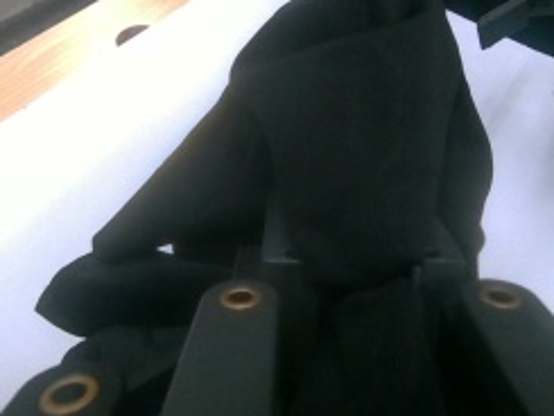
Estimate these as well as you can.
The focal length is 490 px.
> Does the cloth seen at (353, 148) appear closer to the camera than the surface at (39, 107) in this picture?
Yes.
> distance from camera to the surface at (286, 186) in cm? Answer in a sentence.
It's 9.3 centimeters away.
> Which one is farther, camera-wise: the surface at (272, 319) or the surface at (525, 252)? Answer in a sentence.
The surface at (525, 252) lies farther out.
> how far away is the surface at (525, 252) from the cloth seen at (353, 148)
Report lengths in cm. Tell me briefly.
Roughly 35.1 centimeters.
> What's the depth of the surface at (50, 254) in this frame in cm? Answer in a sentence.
It's about 36.4 centimeters away.
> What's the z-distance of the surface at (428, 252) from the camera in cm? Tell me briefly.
Estimated at 8.6 centimeters.
